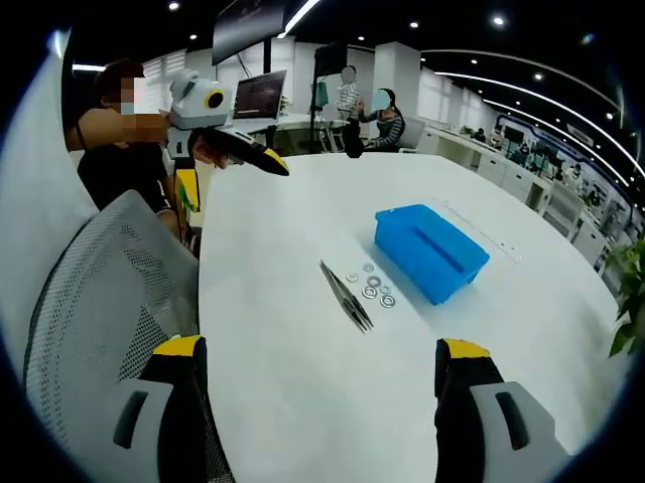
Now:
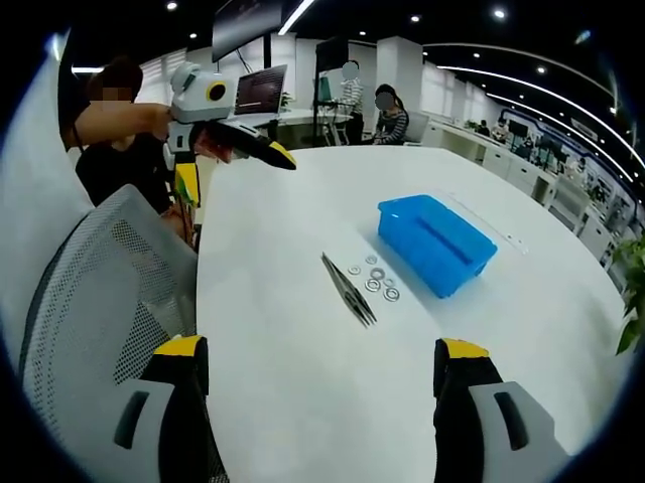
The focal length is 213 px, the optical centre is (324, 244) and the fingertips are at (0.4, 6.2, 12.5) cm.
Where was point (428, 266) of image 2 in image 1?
[423, 273]
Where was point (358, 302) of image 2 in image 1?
[355, 308]
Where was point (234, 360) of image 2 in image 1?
[235, 364]
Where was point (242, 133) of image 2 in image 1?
[238, 140]
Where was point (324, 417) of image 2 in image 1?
[322, 419]
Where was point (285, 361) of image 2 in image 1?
[285, 365]
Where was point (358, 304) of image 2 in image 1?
[355, 310]
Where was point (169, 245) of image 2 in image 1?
[171, 249]
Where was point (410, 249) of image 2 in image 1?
[406, 257]
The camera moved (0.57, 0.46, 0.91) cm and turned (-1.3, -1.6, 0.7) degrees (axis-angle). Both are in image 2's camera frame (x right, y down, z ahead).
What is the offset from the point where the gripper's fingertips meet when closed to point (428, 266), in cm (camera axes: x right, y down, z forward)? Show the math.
In image 1: (423, 273)
Lens distortion: small
Corrected for the turn = (423, 273) rotated by (1.3, 1.6, -0.7) degrees = (430, 267)
Shift in x = 430 − 428 = 2 px, too small to triangulate
Estimated depth ≈ 24.6 cm
Right of the camera ≈ 13.2 cm
Down from the camera ≈ 2.7 cm
Offset = (right, down, depth) − fingertips = (13.2, 2.7, 24.6) − (0.4, 6.2, 12.5) = (12.8, -3.5, 12.1) cm
If I closed now, would that point be between the fingertips? no
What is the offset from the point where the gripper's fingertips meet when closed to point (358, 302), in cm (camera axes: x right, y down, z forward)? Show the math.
In image 1: (355, 308)
Lens distortion: small
Corrected for the turn = (355, 308) rotated by (1.3, 1.6, -0.7) degrees = (362, 303)
Shift in x = 362 − 358 = 4 px, too small to triangulate
Estimated depth ≈ 23.7 cm
Right of the camera = (x − centre x) × depth ÷ focal length = (358 − 324) × 23.7 ÷ 213 = 3.8 cm
Down from the camera = (y − centre y) × depth ÷ focal length = (302 − 244) × 23.7 ÷ 213 = 6.5 cm
Offset = (right, down, depth) − fingertips = (3.8, 6.5, 23.7) − (0.4, 6.2, 12.5) = (3.4, 0.3, 11.2) cm
If I closed now, would that point be between the fingertips? no
